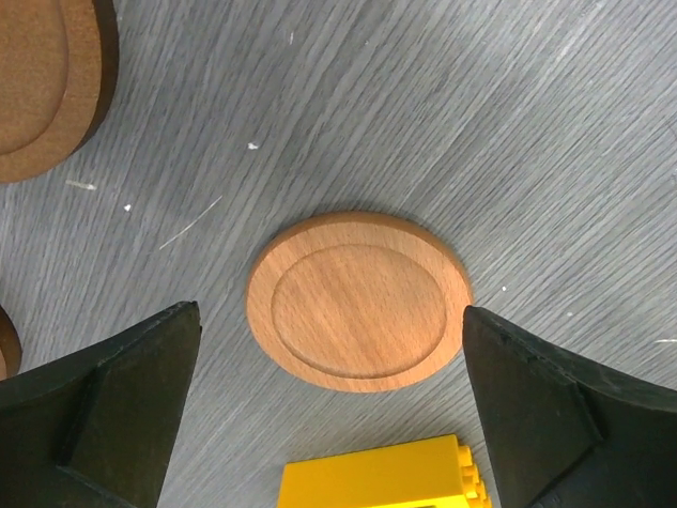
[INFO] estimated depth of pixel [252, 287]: 7.0 inches.
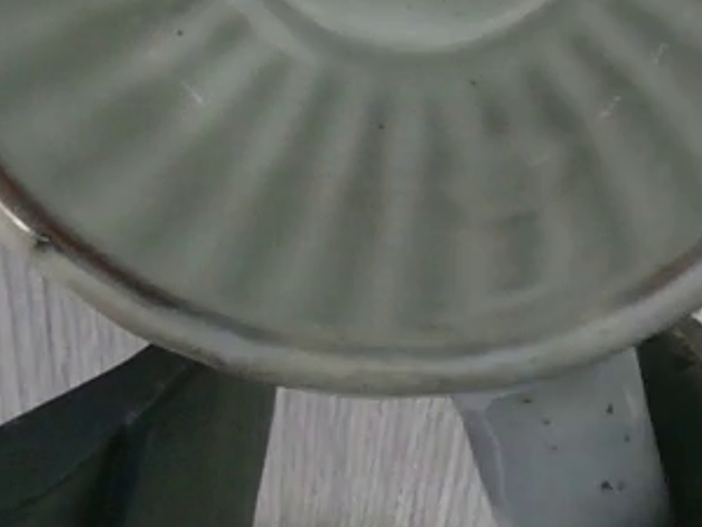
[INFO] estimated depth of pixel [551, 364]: 3.3 inches.
